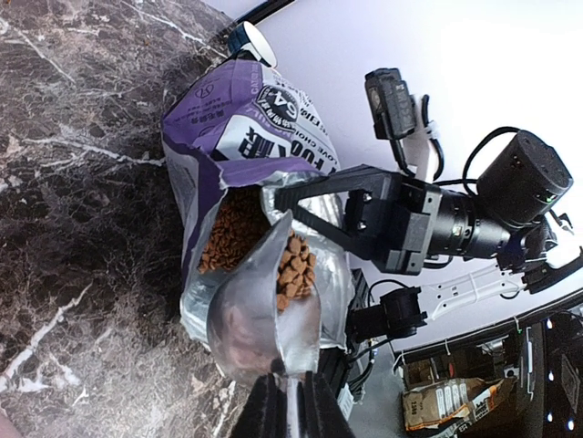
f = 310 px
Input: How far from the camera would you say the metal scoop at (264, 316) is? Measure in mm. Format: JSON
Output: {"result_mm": 97}
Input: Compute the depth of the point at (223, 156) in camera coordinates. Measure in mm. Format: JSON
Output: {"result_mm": 224}
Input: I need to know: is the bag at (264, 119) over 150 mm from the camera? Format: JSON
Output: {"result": true}
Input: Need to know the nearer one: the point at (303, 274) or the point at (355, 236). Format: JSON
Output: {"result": "point at (303, 274)"}
